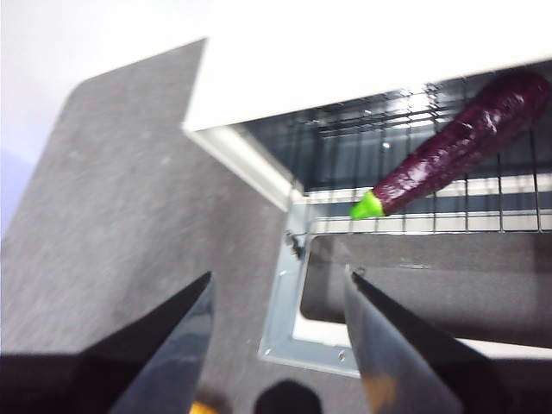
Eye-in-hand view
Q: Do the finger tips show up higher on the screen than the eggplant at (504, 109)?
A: No.
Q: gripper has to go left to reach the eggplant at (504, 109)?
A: no
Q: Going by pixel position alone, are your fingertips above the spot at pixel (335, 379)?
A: Yes.
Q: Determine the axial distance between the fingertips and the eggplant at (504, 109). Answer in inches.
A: I'd say 6.3in.
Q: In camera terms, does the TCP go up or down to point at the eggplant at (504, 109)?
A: I'd say up.
